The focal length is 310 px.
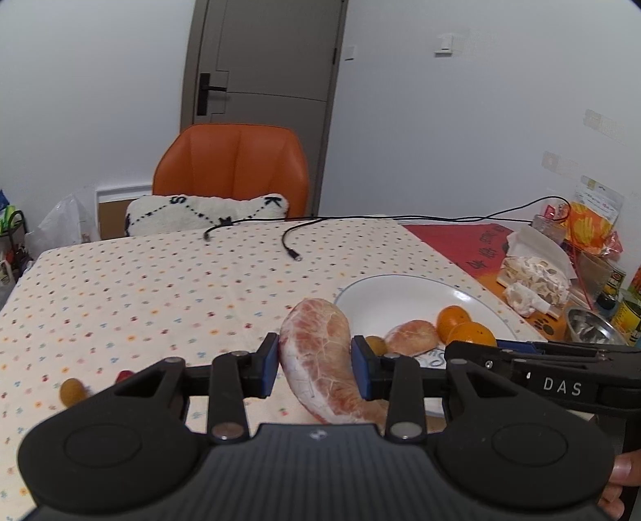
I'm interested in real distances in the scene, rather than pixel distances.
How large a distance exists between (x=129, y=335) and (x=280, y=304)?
0.578 feet

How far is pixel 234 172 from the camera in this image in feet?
2.976

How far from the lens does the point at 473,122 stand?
0.912 meters

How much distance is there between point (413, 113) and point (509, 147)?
0.497 meters

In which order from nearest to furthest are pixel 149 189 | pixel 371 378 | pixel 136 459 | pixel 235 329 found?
pixel 136 459
pixel 371 378
pixel 235 329
pixel 149 189

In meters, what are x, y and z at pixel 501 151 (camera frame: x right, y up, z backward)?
(0.599, 0.365, -0.839)

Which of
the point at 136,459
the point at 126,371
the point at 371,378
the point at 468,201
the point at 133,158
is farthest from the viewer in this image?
the point at 133,158

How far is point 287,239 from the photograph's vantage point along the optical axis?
514 mm

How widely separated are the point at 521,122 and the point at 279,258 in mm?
878

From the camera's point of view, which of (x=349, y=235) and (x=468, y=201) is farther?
(x=468, y=201)

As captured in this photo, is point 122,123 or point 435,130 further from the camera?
point 122,123

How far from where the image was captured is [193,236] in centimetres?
47.7

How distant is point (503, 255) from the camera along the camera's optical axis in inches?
24.20

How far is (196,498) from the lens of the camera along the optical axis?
0.119 feet

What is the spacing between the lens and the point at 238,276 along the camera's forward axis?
391 millimetres

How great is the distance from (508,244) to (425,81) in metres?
0.804

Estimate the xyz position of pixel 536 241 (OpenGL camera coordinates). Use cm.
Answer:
(35.7, 3.4, -41.2)

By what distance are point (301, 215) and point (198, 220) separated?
0.292m

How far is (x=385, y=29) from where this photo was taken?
1191mm

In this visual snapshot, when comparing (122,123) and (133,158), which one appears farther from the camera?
(133,158)

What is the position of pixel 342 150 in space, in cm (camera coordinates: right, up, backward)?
(13.0, 63.6, -168.5)

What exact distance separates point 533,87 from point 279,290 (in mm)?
973

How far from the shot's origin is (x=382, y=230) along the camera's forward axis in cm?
61.0
